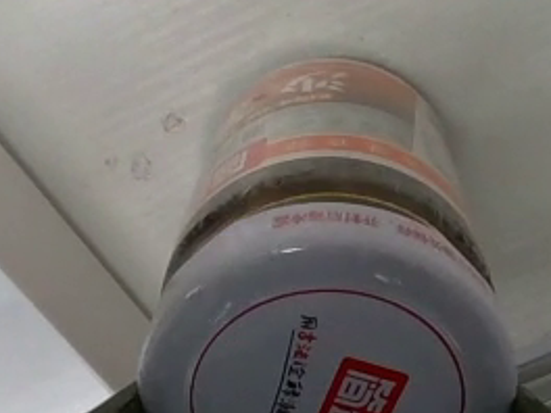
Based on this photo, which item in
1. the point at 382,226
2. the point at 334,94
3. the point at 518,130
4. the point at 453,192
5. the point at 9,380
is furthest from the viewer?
the point at 9,380

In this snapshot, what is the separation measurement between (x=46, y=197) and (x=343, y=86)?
8.9 centimetres

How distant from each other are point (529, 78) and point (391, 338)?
0.105m

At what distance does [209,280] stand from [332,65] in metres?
0.087

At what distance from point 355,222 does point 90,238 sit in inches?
4.80

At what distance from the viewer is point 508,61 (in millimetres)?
199

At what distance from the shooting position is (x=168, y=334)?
12.6cm

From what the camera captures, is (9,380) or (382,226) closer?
(382,226)

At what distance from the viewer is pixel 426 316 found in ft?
0.391

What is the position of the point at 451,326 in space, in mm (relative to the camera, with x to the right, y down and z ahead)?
(26, 18, 120)

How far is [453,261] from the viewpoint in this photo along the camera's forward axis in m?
0.123

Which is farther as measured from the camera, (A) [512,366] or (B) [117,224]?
(B) [117,224]

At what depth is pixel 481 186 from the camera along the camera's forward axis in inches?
8.41

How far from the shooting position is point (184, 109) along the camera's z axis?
0.690ft

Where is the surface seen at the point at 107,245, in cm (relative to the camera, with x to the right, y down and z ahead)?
(-4.5, 1.1, 22.7)

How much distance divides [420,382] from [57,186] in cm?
12.9

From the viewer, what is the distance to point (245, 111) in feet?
0.602

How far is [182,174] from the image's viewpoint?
21.8 cm

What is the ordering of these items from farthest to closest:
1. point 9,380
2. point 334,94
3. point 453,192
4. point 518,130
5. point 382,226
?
point 9,380 > point 518,130 > point 334,94 > point 453,192 > point 382,226

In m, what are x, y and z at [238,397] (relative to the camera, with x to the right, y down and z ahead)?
(-0.006, 0.030, 0.127)

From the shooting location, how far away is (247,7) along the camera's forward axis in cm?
19.9

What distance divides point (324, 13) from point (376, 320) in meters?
0.099

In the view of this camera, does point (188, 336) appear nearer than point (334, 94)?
Yes
